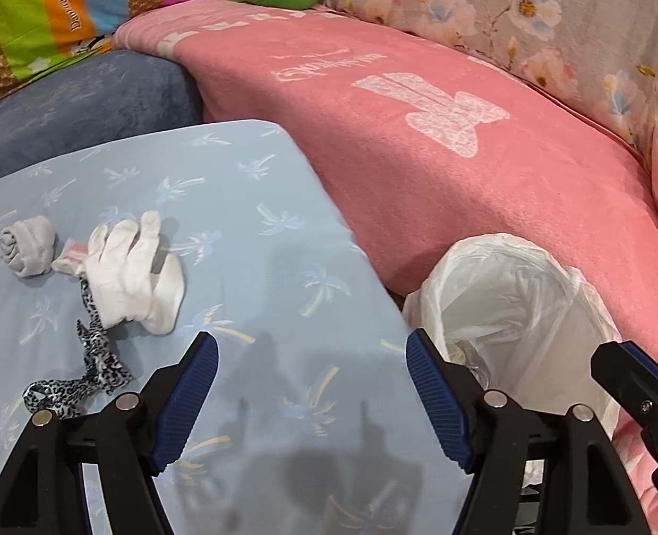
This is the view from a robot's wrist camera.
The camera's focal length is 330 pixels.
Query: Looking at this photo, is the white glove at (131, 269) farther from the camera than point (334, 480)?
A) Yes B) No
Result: A) Yes
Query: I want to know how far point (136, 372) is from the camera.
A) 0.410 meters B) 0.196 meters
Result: B) 0.196 meters
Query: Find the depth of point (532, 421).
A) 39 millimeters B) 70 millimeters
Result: B) 70 millimeters
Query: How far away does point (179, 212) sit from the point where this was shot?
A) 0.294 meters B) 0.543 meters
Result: A) 0.294 meters
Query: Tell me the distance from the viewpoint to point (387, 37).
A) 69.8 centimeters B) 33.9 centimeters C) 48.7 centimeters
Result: A) 69.8 centimeters
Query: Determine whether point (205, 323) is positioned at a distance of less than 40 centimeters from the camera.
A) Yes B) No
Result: A) Yes
